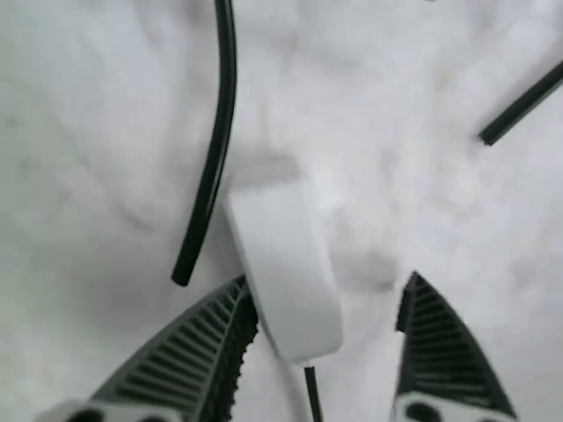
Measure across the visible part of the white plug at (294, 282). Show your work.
True size ≈ 6.0 cm
Opposite edges: (259, 167), (317, 356)
Apparent size = sqrt((317 - 259)^2 + (356 - 167)^2) = 198 px
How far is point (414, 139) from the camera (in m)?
0.12
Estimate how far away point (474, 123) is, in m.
0.11
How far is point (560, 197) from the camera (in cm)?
11.9
